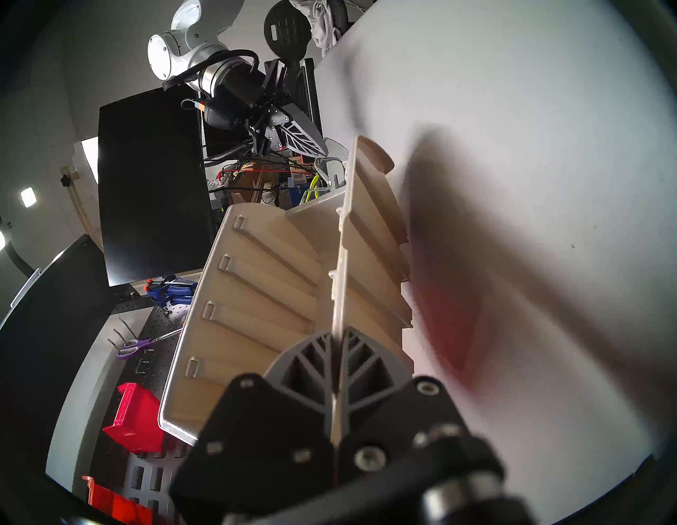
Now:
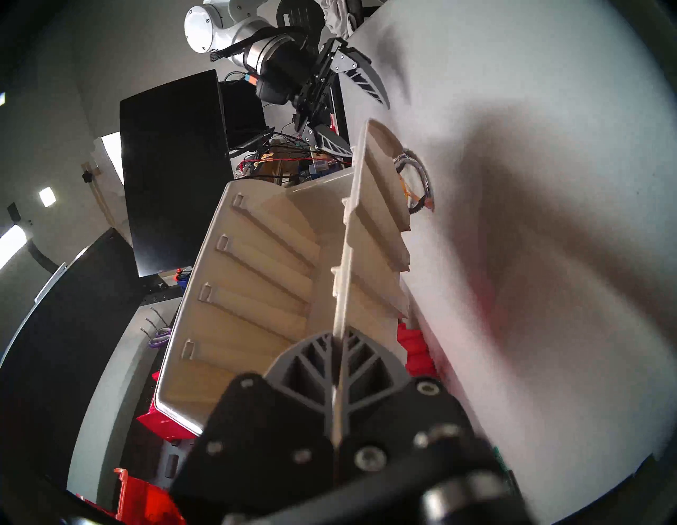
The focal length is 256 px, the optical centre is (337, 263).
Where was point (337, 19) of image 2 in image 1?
[323, 34]
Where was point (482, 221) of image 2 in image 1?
[429, 252]
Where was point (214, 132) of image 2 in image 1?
[190, 143]
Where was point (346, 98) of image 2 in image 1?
[322, 115]
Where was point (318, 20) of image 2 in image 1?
[304, 33]
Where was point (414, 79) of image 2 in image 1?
[374, 105]
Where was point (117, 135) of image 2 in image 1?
[95, 140]
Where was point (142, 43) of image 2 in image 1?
[131, 46]
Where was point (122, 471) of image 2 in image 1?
[89, 479]
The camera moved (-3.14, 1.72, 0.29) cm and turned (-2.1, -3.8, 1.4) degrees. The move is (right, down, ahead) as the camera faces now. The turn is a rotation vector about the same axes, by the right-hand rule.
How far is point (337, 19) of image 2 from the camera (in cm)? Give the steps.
Same point in image 1: (323, 34)
Lens distortion: too large to triangulate
Depth ≈ 131.6 cm
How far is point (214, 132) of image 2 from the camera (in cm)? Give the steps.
Same point in image 1: (190, 143)
Lens distortion: too large to triangulate
Depth ≈ 71.9 cm
